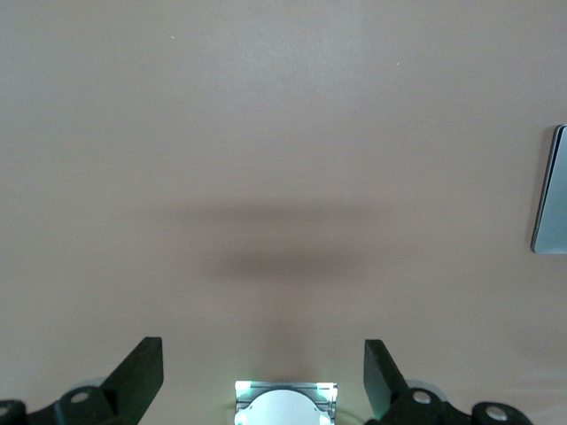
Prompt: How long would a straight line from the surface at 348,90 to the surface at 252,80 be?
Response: Somewhere around 0.15 m.

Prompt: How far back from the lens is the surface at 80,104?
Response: It's 0.52 m away.

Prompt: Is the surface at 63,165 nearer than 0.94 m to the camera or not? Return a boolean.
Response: true

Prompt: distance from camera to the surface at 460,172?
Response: I'd estimate 0.54 m.

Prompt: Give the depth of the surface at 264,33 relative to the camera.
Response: Maybe 0.49 m.

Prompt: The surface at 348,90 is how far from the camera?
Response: Roughly 0.51 m from the viewpoint.

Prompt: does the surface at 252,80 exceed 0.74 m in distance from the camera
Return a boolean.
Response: false

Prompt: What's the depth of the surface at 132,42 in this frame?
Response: It's 0.50 m away.

